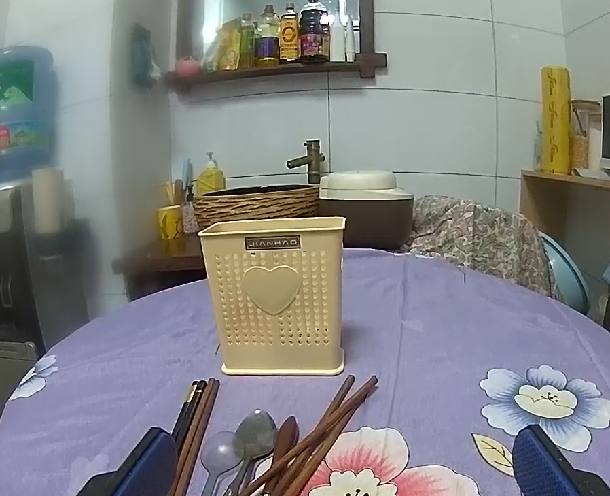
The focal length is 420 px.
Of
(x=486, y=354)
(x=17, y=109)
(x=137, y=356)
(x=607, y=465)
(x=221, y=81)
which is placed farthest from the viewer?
(x=221, y=81)

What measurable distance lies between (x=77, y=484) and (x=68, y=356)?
26.5 centimetres

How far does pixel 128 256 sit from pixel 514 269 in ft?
3.492

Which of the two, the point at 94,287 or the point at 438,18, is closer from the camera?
the point at 94,287

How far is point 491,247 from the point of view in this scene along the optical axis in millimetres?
974

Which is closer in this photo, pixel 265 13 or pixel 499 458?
pixel 499 458

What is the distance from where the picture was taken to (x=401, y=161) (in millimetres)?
1426

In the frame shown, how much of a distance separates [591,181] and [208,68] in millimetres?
1241

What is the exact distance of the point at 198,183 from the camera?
143.6 cm

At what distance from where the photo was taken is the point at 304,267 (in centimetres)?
39.9

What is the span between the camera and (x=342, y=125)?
142.4cm

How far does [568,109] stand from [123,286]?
1.501 m

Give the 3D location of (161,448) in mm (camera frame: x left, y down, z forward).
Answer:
(38, 50, 94)

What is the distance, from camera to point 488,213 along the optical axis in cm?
97.0

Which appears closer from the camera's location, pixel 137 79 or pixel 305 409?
pixel 305 409

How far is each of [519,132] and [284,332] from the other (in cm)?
132.7

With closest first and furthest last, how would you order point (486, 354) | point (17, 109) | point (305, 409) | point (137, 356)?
point (305, 409), point (486, 354), point (137, 356), point (17, 109)

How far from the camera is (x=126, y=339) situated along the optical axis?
540mm

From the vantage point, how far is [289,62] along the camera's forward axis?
1323mm

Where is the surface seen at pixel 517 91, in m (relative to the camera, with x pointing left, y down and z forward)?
(-0.750, -0.601, 1.316)

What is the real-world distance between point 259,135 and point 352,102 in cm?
34.7

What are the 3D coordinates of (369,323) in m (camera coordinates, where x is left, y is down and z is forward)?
(-0.086, 0.100, 0.548)

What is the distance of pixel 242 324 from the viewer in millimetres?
423
